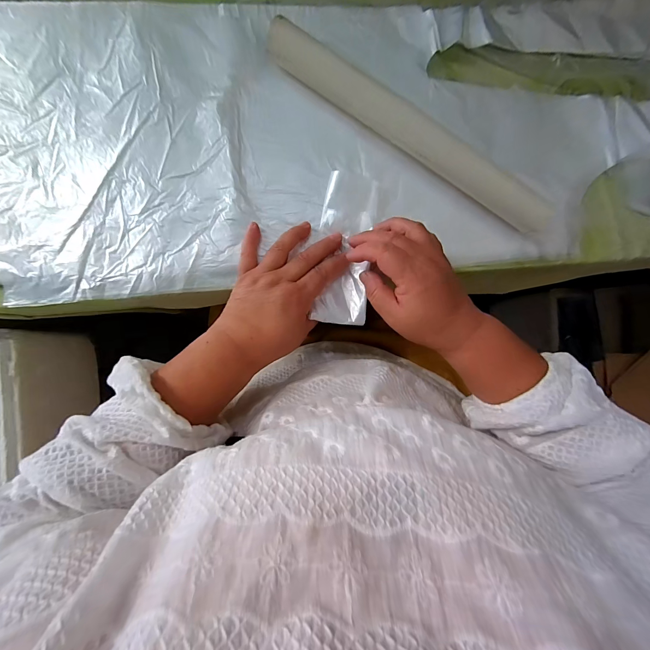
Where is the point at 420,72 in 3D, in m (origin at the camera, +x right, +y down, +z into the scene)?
(0.114, -0.302, 0.367)

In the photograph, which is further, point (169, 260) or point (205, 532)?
point (169, 260)

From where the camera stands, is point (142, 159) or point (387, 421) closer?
point (387, 421)

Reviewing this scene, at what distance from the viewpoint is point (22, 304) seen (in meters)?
0.34

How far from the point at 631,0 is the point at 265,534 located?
688mm

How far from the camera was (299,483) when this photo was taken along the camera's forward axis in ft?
0.61

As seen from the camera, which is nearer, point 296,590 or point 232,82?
point 296,590

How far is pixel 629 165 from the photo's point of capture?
0.37 m

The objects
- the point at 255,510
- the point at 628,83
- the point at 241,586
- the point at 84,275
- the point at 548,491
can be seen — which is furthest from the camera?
the point at 628,83

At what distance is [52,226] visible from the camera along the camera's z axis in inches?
13.16

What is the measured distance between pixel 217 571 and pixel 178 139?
40.2cm

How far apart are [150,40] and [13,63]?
14.8cm

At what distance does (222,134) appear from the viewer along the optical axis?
0.35 metres

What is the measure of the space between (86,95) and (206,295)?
0.25 meters

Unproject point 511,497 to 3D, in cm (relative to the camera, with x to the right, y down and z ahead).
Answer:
(11.4, 10.5, 18.7)

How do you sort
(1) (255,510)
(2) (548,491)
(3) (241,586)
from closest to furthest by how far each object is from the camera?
1. (3) (241,586)
2. (1) (255,510)
3. (2) (548,491)

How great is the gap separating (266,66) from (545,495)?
0.48 meters

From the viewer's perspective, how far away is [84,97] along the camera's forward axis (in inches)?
13.33

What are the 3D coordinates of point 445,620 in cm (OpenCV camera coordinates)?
(5.6, 13.8, 14.3)

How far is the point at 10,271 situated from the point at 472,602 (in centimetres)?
48.4

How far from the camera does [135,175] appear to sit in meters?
0.34

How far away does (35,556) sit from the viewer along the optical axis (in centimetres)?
17.4

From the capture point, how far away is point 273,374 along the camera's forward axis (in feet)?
1.31
